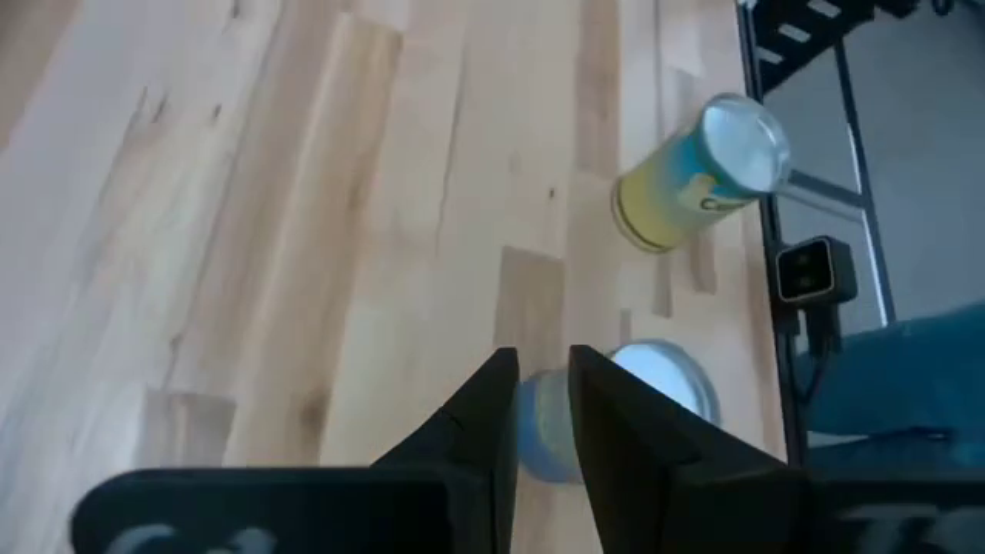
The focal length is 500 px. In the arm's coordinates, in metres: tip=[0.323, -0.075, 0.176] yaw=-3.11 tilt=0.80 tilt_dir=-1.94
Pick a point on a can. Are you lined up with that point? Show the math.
Can: at (716, 168)
Spot straight below the gripper: (390, 432)
Error right in the image ≈ 0.158 m
Error up in the image ≈ 0.142 m
Image right, in the arm's axes = (cos(yaw), sin(yaw)) = (cos(-3.11), sin(-3.11)) = (-1.000, -0.032)
Image up, in the arm's axes = (-sin(yaw), cos(yaw)) = (0.032, -1.000)
Move = error right * image right + error up * image up = 0.158 * (-1.000, -0.032) + 0.142 * (0.032, -1.000) = (-0.153, -0.147) m
Goal = tip + move = (0.323, -0.075) + (-0.153, -0.147) = (0.170, -0.222) m
Length of the move = sqrt((-0.153)^2 + (-0.147)^2) = 0.212 m
Lined up (within 0.02 m)? 0.212 >= 0.02, so no
